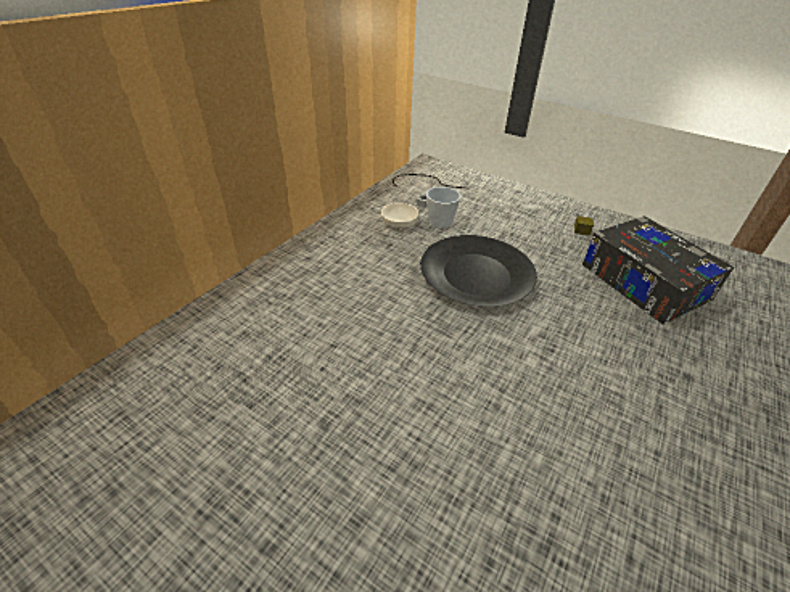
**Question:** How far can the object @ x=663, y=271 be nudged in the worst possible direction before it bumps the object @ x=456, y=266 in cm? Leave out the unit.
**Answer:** 14

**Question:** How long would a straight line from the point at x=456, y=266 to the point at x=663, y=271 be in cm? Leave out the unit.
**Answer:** 44

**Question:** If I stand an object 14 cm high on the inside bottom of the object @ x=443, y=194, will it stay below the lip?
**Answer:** no

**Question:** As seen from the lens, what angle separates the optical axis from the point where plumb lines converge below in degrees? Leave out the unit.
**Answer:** 48

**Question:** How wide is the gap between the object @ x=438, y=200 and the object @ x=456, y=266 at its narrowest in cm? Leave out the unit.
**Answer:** 7

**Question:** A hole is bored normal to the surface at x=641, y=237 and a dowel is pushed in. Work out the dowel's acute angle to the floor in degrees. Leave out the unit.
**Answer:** 90

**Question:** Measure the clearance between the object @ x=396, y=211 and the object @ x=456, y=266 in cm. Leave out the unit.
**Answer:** 10

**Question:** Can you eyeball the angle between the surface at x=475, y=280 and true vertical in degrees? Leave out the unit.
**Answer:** 90

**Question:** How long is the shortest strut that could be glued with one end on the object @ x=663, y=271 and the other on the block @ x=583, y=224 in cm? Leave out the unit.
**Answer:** 8

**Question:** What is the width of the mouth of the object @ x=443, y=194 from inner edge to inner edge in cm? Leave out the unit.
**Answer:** 8

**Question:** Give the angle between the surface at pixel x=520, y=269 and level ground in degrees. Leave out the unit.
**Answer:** 20

